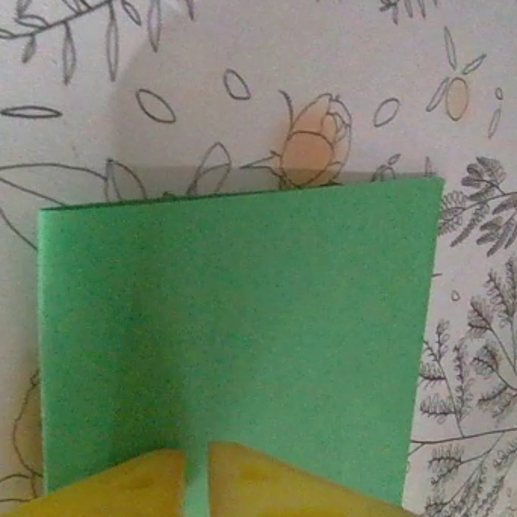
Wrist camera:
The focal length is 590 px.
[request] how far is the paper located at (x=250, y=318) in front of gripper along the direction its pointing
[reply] ~2.0 centimetres
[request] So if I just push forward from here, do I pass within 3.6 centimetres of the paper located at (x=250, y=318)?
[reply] Yes
